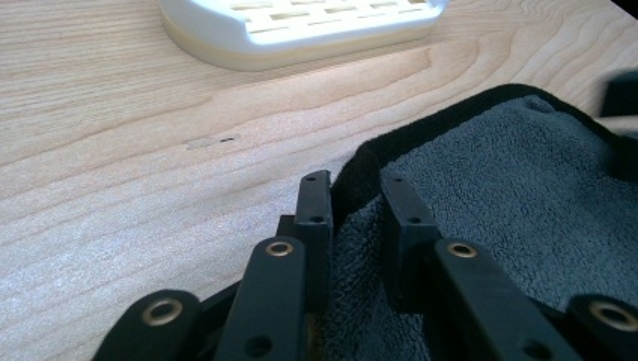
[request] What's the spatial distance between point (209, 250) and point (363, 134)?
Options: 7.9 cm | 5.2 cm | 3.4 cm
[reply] 7.9 cm
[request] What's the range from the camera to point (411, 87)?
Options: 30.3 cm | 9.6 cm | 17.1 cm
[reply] 17.1 cm
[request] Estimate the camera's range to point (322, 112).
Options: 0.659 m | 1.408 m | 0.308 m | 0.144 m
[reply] 0.144 m
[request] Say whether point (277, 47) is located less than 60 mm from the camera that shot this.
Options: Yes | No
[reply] No
